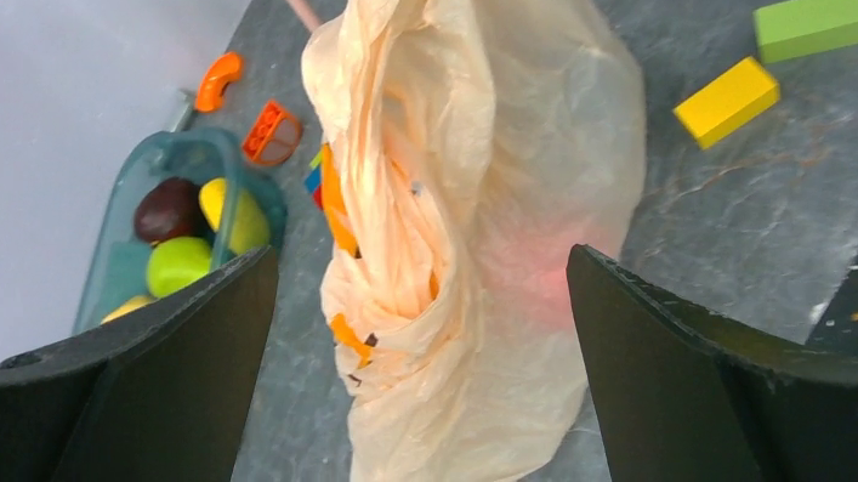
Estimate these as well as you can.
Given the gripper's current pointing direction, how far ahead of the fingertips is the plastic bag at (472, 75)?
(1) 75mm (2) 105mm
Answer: 2
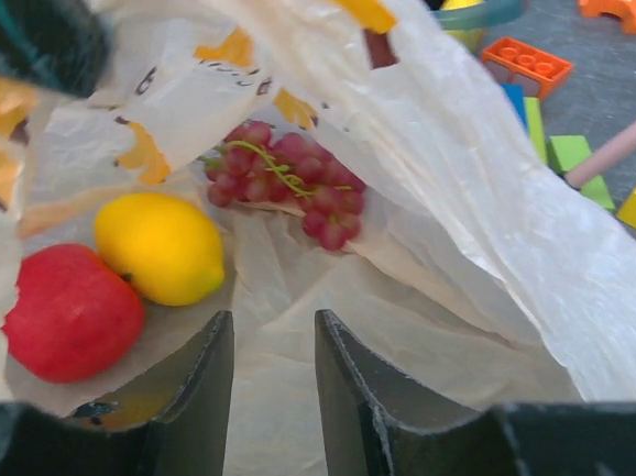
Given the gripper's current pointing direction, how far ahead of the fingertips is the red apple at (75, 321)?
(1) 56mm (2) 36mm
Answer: 1
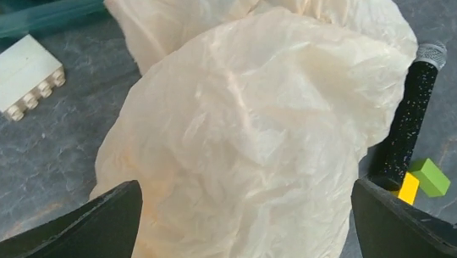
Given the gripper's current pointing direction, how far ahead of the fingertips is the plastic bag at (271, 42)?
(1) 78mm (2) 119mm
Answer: 1
